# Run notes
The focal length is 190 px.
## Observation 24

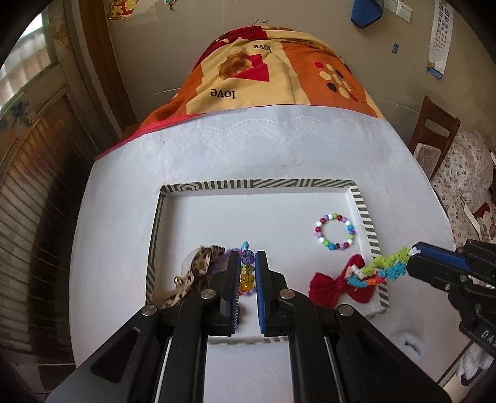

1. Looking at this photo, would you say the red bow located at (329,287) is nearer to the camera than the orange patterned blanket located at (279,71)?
Yep
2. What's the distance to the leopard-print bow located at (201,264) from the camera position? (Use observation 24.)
Its depth is about 0.219 m.
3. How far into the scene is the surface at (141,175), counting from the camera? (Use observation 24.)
The depth is 0.314 m.
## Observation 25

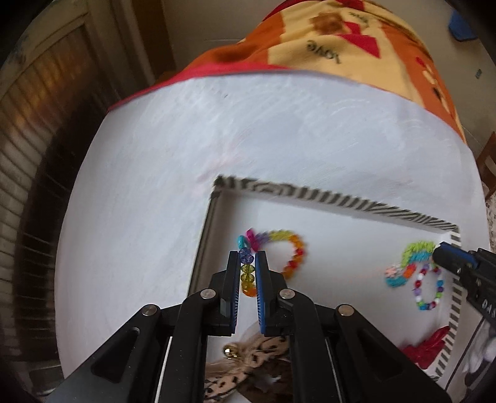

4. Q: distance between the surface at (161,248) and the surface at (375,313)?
I'd say 0.225 m.
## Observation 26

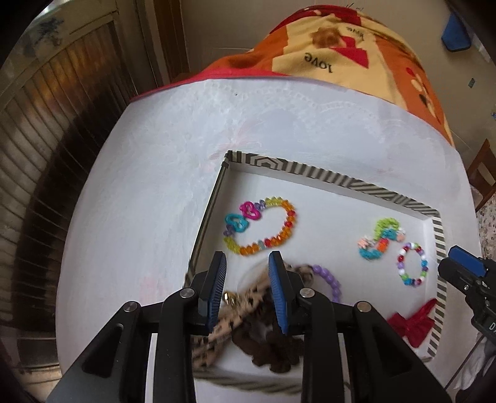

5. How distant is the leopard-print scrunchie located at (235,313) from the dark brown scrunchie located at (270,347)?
Estimated: 0.043 m.
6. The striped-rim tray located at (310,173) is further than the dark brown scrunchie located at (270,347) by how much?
I'd say 0.073 m.
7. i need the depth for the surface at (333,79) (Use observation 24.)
Its depth is about 0.381 m.
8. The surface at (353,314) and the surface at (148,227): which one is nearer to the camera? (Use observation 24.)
The surface at (353,314).
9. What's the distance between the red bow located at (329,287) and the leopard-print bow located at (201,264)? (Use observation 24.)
Approximately 0.169 m.
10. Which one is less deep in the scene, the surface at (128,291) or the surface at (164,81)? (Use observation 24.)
Looks like the surface at (128,291).
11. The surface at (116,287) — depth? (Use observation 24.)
Close to 0.228 m.
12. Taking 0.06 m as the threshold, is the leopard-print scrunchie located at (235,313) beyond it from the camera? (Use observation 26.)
Yep
